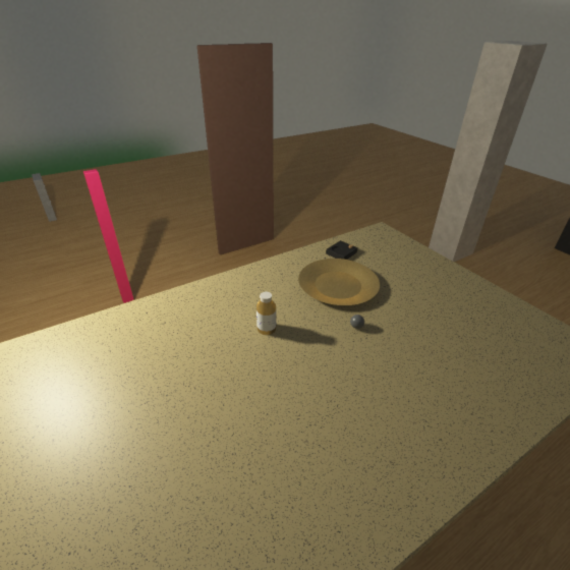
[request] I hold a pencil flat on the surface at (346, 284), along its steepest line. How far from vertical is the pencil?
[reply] Roughly 90 deg
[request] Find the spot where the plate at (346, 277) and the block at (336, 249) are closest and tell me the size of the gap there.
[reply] Roughly 0.7in
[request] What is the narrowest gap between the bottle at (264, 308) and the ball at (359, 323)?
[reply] Roughly 8.1in
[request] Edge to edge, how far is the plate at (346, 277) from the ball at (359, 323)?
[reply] Roughly 2.0in
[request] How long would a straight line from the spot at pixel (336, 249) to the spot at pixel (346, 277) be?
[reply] Roughly 6.3in
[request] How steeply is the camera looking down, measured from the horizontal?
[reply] Roughly 36 deg
